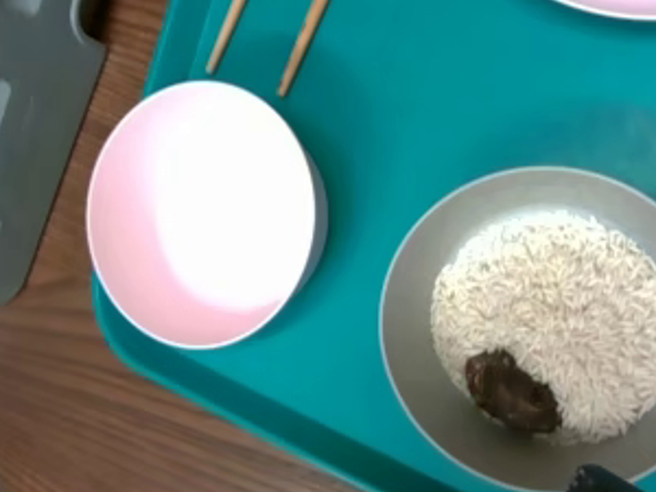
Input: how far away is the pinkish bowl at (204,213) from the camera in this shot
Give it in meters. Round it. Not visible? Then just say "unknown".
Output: It's roughly 0.35 meters from the lens.
